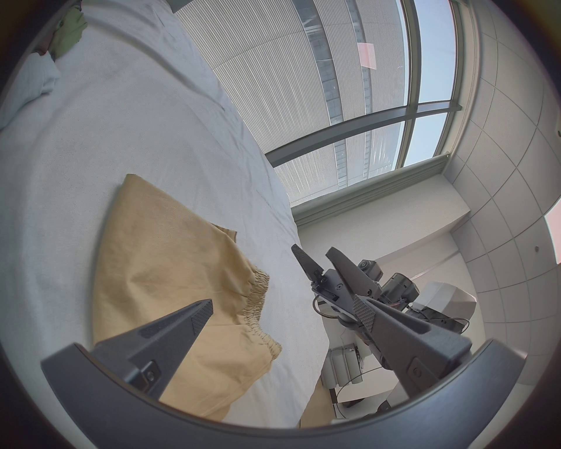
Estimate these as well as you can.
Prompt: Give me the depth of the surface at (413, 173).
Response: About 160.5 centimeters.

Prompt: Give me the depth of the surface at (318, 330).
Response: About 71.1 centimeters.

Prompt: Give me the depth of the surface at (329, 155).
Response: About 139.6 centimeters.

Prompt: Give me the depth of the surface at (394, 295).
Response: About 19.7 centimeters.

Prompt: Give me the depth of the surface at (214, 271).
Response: About 19.6 centimeters.

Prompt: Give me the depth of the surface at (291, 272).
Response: About 63.3 centimeters.

